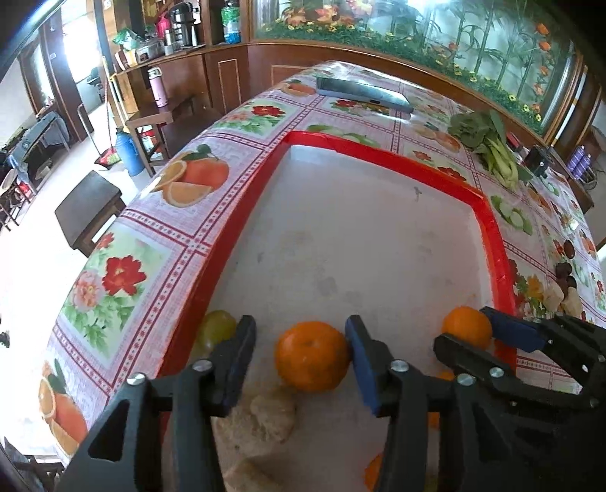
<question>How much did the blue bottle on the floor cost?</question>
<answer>Can't tell from the photo.</answer>
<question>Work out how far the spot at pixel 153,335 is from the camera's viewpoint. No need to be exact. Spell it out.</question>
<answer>twelve centimetres</answer>
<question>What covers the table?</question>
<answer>A tablecloth with a flower and fruit pattern.</answer>
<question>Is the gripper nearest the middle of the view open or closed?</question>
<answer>It is open, with its two dark fingers apart.</answer>
